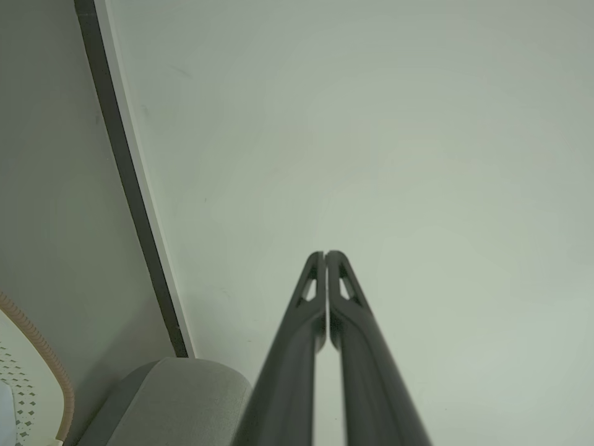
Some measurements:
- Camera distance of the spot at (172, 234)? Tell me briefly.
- Approximately 82.3 centimeters.
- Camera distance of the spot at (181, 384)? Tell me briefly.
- Approximately 66.6 centimeters.
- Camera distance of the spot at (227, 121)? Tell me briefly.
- Approximately 68.3 centimeters.
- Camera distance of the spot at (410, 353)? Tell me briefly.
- Approximately 93.6 centimeters.
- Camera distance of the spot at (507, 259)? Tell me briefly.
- Approximately 76.2 centimeters.
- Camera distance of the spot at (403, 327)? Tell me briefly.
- Approximately 89.3 centimeters.
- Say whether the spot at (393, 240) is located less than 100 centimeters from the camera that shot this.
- yep
